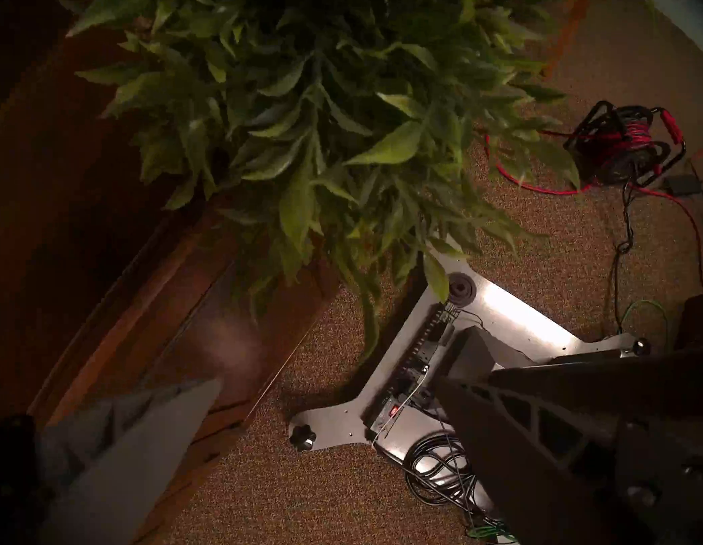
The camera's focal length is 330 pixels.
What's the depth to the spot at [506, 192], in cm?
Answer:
Maybe 110.3 centimeters.
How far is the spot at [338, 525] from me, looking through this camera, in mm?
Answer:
I'd say 786 millimeters.
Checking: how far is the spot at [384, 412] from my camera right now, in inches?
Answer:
Looks like 30.0 inches.
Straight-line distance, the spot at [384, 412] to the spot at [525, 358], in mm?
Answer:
It's about 364 millimeters.
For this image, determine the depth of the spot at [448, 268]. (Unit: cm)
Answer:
Roughly 91.7 centimeters from the viewpoint.
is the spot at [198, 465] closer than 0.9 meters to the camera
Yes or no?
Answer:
yes
